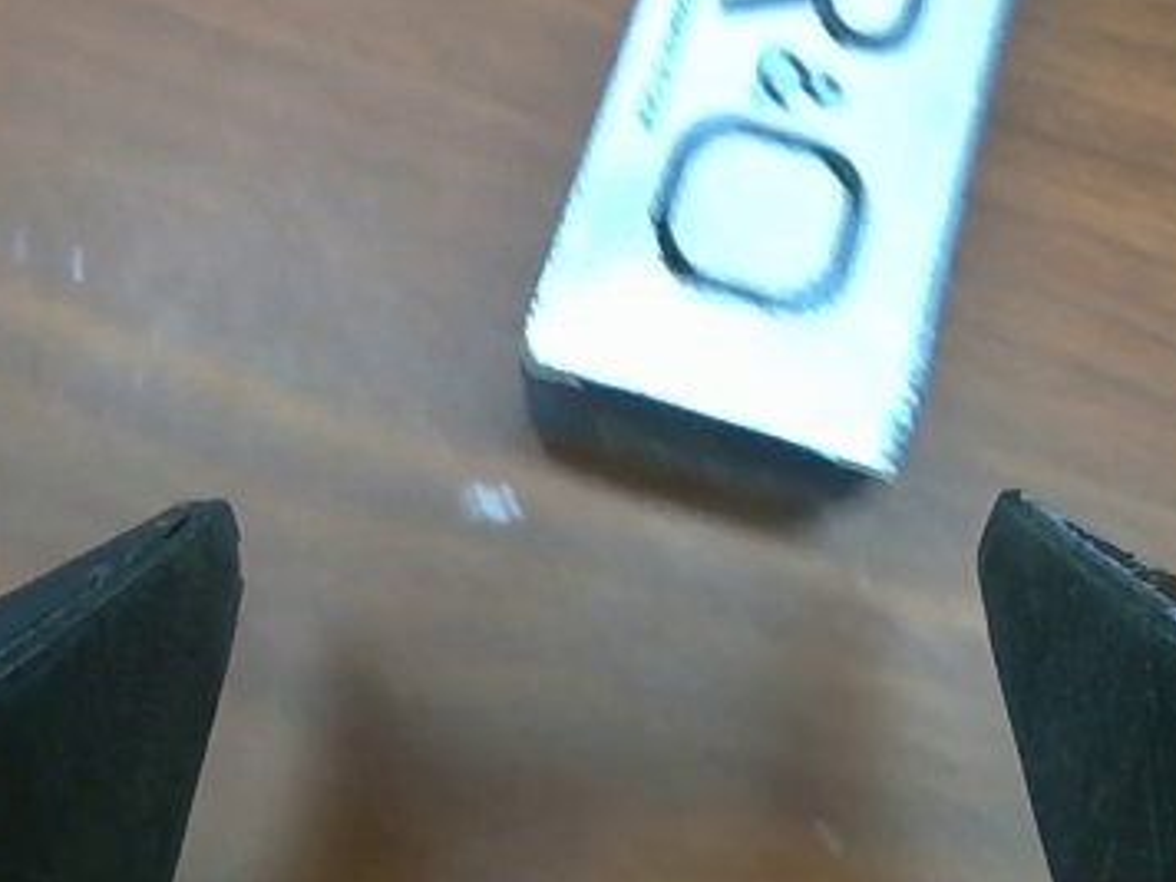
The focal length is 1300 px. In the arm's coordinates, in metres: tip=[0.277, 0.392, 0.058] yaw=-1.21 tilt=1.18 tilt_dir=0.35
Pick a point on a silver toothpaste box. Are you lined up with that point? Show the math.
Silver toothpaste box: pixel (748, 259)
Going straight down, the gripper lands at: (601, 588)
Error right in the picture ≈ 0.018 m
Error up in the picture ≈ 0.035 m
Picture right, in the arm's axes = (cos(yaw), sin(yaw)) = (cos(-1.21), sin(-1.21)) = (0.353, -0.936)
Picture up, in the arm's axes = (-sin(yaw), cos(yaw)) = (0.936, 0.353)
Move = error right · picture right + error up · picture up = 0.018 · (0.353, -0.936) + 0.035 · (0.936, 0.353) = (0.039, -0.004) m
Goal = tip + move = (0.277, 0.392) + (0.039, -0.004) = (0.316, 0.388) m
Distance to move = √(0.039² + (-0.004)²) = 0.039 m
Lined up (within 0.02 m)? 0.039 ≥ 0.02, so no
